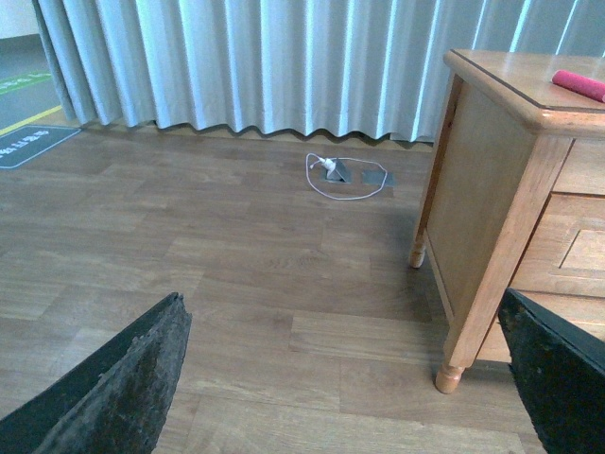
> The wood floor at (x=190, y=237) or the spot at (x=169, y=108), which one's closer?
The wood floor at (x=190, y=237).
> Looking at this photo, what's the depth of the spot at (x=289, y=247)? Report lengths in mm.
1053mm.
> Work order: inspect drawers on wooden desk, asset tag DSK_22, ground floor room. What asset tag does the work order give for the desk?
DSK_22
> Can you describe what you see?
I see a room with a wood-look floor, light curtains along the back, a white cord on the floor, and a wooden desk with drawers on the right, with dark gripper fingers at the lower edges.
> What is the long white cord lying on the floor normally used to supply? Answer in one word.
Electricity
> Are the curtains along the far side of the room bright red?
No, they're pale blue.
